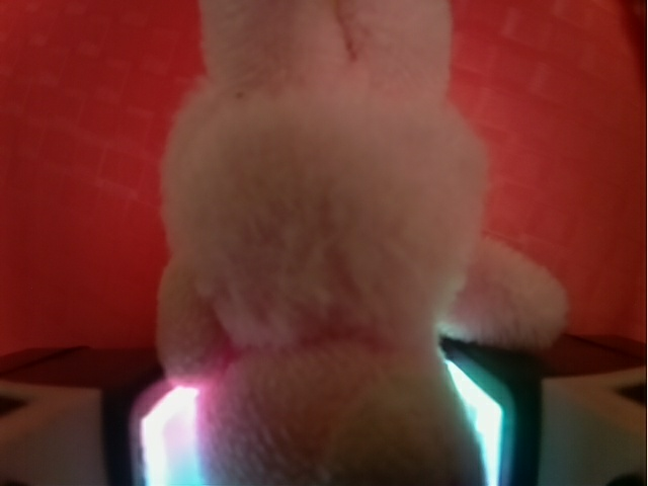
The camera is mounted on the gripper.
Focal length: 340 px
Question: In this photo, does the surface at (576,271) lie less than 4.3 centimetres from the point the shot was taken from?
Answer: no

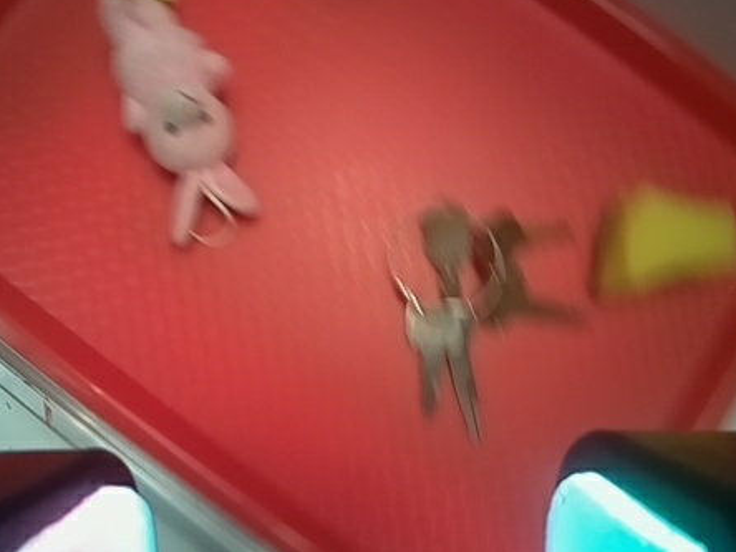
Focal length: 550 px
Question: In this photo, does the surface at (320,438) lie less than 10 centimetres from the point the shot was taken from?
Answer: no

